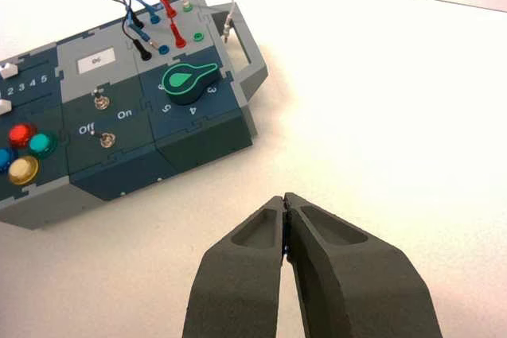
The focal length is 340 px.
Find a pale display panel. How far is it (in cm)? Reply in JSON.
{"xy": [95, 60], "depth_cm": 42.7}
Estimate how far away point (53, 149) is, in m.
0.375
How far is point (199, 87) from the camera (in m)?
0.368
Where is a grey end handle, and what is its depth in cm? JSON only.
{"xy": [250, 55], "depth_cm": 39.5}
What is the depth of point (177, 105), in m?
0.378
